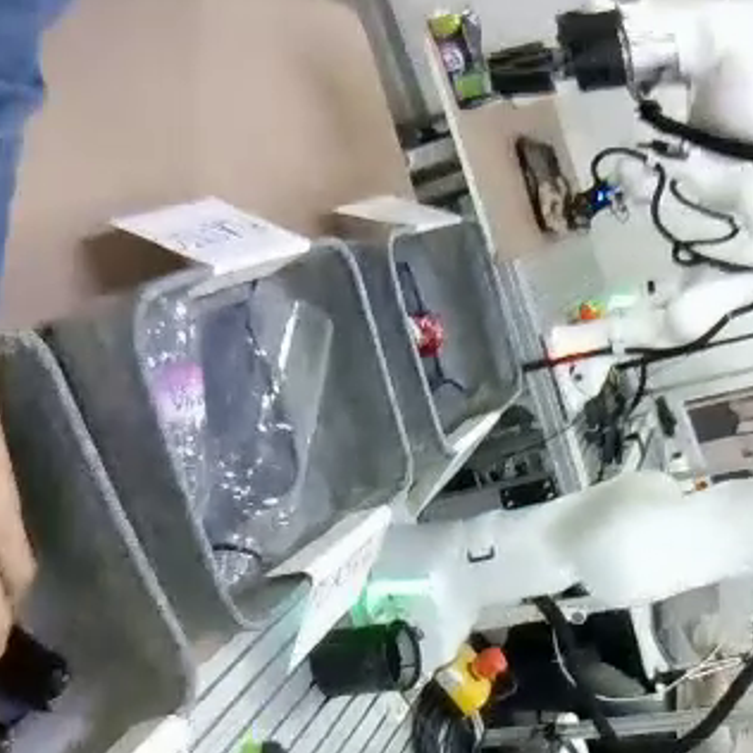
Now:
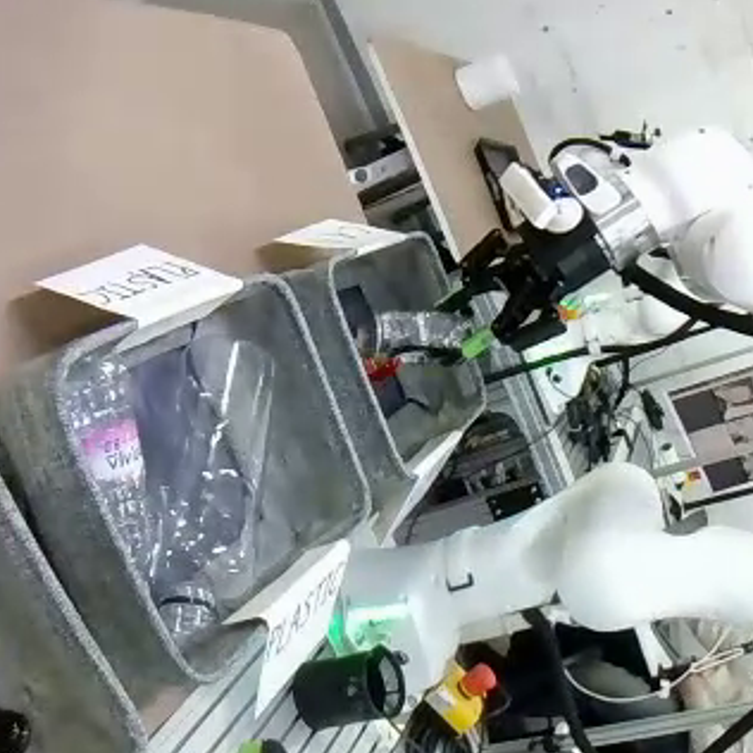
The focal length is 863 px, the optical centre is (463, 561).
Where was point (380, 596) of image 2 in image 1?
[402, 570]
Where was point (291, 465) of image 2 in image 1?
[338, 430]
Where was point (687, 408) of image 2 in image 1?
[701, 418]
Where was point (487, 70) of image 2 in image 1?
hidden
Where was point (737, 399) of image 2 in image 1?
[750, 413]
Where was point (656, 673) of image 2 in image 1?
[652, 675]
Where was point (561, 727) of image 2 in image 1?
[564, 717]
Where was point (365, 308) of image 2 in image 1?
[413, 287]
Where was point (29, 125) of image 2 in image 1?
[110, 70]
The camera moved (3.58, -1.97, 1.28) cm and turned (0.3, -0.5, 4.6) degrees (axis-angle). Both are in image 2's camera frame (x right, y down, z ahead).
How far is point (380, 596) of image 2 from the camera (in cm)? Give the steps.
Same point in image 1: (402, 570)
Lens distortion: small
Corrected for the turn = (402, 570) rotated by (-0.3, 0.5, -4.6) degrees = (411, 579)
Disparity in x = 411 − 380 = 31 px
Pixels from centre = 411 − 463 = -52 px
Depth = (focal length × move right − pixels from centre × move ahead) / disparity = (863 × 3.58 − (-52) × 1.28) / 31 = (3089.54 − (-66.56)) / 31 = 3156.1 / 31 = 101.8 cm
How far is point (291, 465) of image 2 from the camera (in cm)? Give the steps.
Same point in image 1: (338, 430)
Lens distortion: small
Corrected for the turn = (338, 430) rotated by (-0.3, 0.5, -4.6) degrees = (336, 445)
Disparity in x = 336 − 291 = 45 px
Pixels from centre = 336 − 463 = -127 px
Depth = (focal length × move right − pixels from centre × move ahead) / disparity = (863 × 3.58 − (-127) × 1.28) / 45 = (3089.54 − (-162.56)) / 45 = 3252.1 / 45 = 72.3 cm
